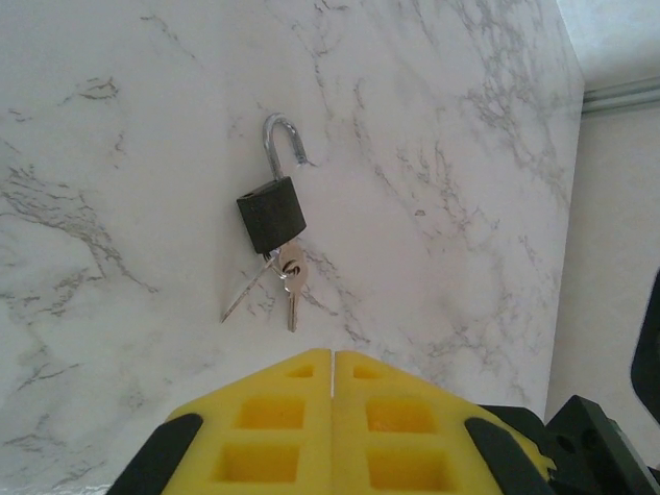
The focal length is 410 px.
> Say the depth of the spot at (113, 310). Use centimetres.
15.4 centimetres
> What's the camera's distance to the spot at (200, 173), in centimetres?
17.8 centimetres
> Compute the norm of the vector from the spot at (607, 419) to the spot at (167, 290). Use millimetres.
166 millimetres
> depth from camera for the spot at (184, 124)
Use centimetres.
17.2 centimetres
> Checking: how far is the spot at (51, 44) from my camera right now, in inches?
5.4 inches
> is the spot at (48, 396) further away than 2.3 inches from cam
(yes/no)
Yes
